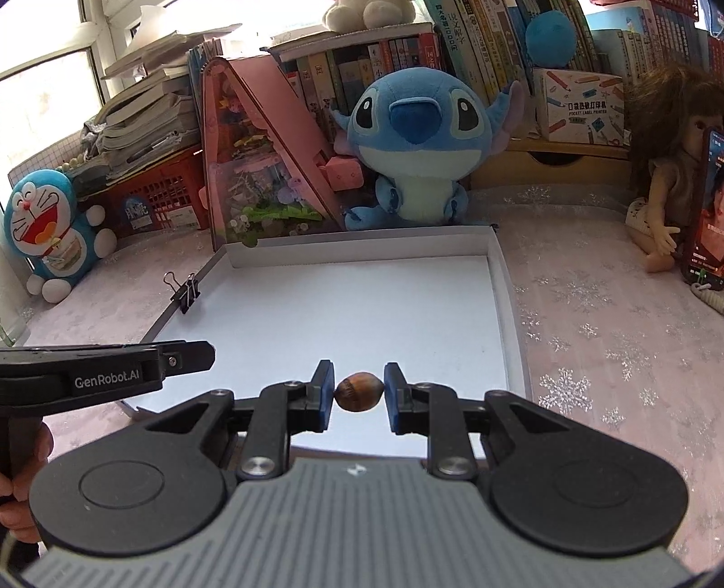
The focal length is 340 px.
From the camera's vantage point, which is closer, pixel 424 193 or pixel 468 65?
pixel 424 193

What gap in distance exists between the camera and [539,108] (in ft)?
1.112

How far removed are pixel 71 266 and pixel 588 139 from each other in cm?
85.5

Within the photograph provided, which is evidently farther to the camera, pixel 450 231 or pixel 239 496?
pixel 450 231

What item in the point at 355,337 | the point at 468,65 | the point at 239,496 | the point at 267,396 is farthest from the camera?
the point at 468,65

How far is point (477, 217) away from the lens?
0.373 m

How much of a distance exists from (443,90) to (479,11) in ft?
0.679

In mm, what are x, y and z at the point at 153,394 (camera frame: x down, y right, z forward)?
(89, -174, 238)

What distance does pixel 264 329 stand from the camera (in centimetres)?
28.9

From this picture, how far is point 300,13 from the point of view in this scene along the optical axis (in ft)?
1.476

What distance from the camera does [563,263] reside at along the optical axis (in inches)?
11.33

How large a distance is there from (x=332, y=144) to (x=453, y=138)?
0.588 feet

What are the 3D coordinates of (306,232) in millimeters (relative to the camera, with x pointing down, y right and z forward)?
(-64, -60, 381)

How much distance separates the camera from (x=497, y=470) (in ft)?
0.172

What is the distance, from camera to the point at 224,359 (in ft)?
0.871

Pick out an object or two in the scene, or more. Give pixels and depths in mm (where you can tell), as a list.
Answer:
- phone [706, 212]
- smooth brown nut [359, 391]: 114 mm
- black binder clip [185, 289]: 308 mm
- blue plush toy [414, 140]: 282 mm

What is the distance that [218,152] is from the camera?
1.097 feet

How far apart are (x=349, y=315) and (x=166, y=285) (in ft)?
0.868
